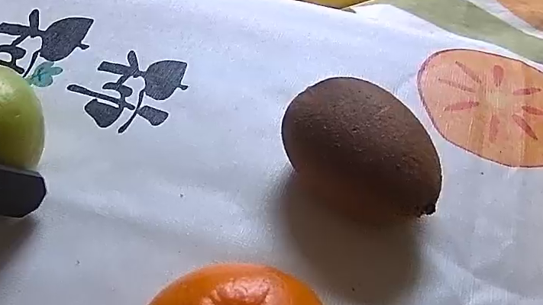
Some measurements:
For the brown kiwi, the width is 2.5 inches.
